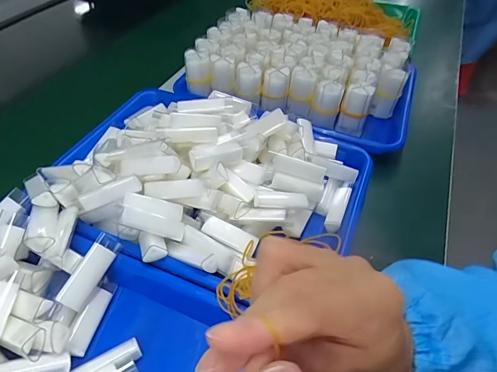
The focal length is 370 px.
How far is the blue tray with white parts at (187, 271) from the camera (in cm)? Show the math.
Opposite edges: (55, 160), (350, 250)
True span ≈ 33.3 cm
Span in pixels = √((350 - 55)² + (250 - 160)²) = 308 px
Depth = focal length × true span / span in pixels = 370 × 33.3 / 308 = 40.0 cm
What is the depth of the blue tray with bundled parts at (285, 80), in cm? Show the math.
Opposite edges: (185, 51), (408, 123)
True span ≈ 34.9 cm
Span in pixels = √((408 - 185)² + (123 - 51)²) = 234 px
Depth = focal length × true span / span in pixels = 370 × 34.9 / 234 = 55.2 cm
